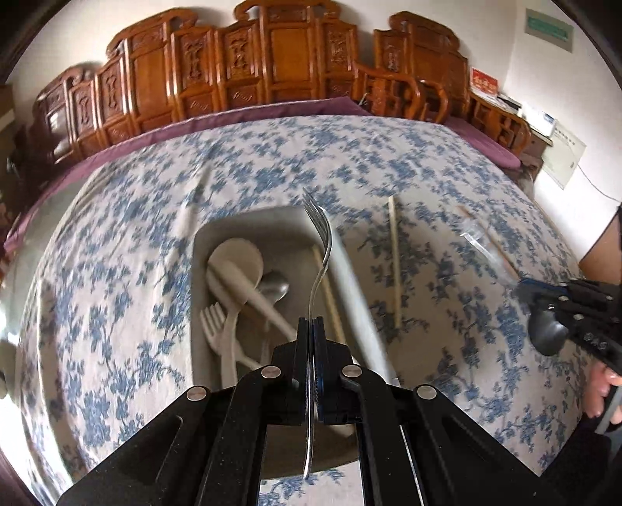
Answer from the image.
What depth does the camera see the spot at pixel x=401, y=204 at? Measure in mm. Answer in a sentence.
The spot at pixel x=401, y=204 has a depth from the camera of 314 millimetres.

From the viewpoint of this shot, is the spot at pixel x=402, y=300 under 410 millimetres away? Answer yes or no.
Yes.

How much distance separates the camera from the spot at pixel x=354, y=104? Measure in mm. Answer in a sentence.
The distance between the lens and the spot at pixel x=354, y=104 is 940 millimetres.

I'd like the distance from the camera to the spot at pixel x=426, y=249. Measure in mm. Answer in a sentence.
The estimated depth of the spot at pixel x=426, y=249 from the camera is 265 millimetres.

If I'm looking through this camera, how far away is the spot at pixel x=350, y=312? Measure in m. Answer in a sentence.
The spot at pixel x=350, y=312 has a depth from the camera of 0.191 metres.

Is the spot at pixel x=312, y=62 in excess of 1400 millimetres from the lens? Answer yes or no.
No.

